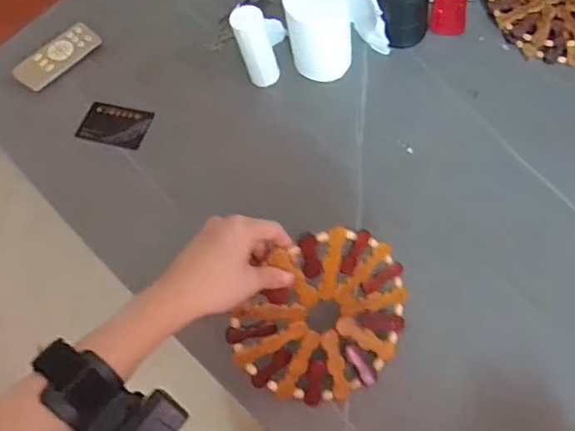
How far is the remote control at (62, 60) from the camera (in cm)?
68.5
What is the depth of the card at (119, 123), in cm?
65.5
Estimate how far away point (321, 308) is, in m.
0.471
